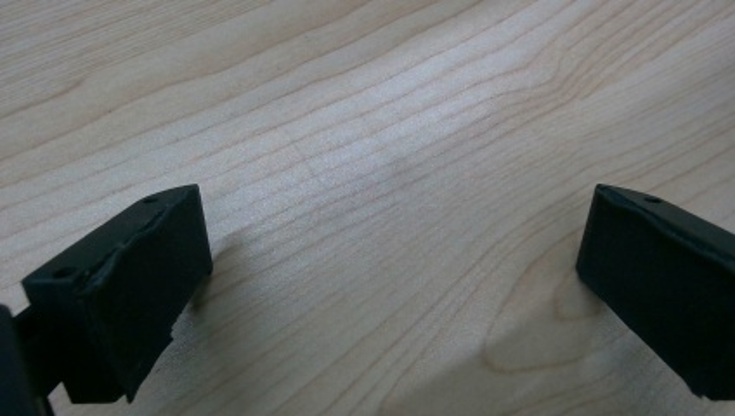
1. i need the depth for the point at [49, 226]
a. 3.0 centimeters b. 9.8 centimeters c. 5.4 centimeters
b
2. How much farther from the viewer is the point at [446, 139] than the point at [605, 361]?
a. 4.5 centimeters b. 0.6 centimeters c. 2.3 centimeters d. 1.2 centimeters
c
3. How far is the point at [413, 149] from where the picture was taken?
a. 3.4 centimeters b. 1.9 centimeters c. 10.8 centimeters d. 6.1 centimeters
c
4. Along the viewing direction, how far away is the point at [307, 373]?
a. 5.1 centimeters b. 8.6 centimeters
b
5. Give me the direct distance from the point at [605, 361] to the point at [49, 226].
a. 8.6 centimeters b. 40.1 centimeters c. 14.3 centimeters d. 24.0 centimeters
c
6. Find the real distance, not the image one, between the point at [446, 139] and the point at [307, 373].
a. 7.3 centimeters b. 3.7 centimeters
a
7. distance camera the point at [519, 316]
a. 5.6 centimeters b. 14.7 centimeters c. 9.1 centimeters
c
8. What's the length of the vector from the point at [6, 252] to the point at [519, 316]?
a. 13.0 centimeters b. 24.8 centimeters
a
